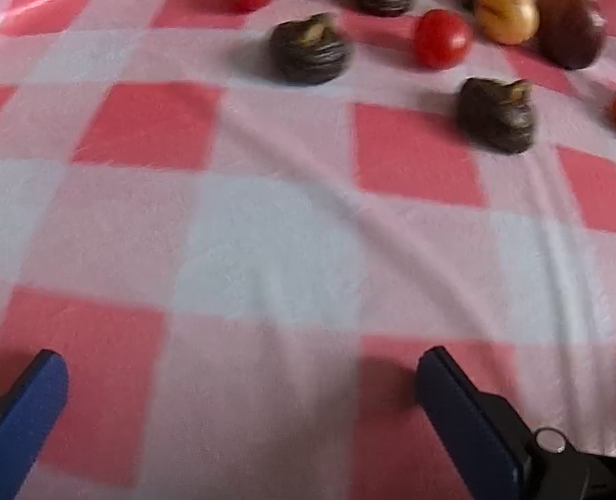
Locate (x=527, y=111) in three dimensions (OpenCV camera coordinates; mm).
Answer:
(105, -63, 171)

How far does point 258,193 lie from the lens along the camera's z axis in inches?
5.82

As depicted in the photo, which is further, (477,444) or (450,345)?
(450,345)

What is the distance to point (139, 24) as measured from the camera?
0.677 ft

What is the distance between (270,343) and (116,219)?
6.8 centimetres

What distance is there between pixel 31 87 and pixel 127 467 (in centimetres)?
18.6

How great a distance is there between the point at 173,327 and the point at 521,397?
113mm

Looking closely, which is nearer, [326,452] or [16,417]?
[16,417]

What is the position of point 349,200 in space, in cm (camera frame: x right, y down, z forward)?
(1.5, -1.8, 15.2)

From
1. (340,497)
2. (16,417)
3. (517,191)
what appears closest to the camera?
(16,417)

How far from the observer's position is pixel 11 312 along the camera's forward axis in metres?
0.110

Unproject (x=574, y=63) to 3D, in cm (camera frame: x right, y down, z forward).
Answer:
(20.1, -13.0, 24.0)

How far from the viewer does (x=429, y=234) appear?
14.8 centimetres

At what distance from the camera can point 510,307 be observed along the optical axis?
0.136 metres

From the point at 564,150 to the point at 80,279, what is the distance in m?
0.232

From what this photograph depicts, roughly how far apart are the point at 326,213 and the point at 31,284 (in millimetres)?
104

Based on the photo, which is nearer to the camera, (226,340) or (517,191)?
(226,340)

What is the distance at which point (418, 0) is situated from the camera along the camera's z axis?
10.46 inches

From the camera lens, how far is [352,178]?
0.158 m

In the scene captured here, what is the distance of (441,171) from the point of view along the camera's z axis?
6.58 inches

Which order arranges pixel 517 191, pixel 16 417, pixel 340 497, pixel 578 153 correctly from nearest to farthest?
1. pixel 16 417
2. pixel 340 497
3. pixel 517 191
4. pixel 578 153

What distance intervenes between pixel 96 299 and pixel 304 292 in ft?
0.213

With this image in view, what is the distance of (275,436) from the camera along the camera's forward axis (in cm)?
10.5
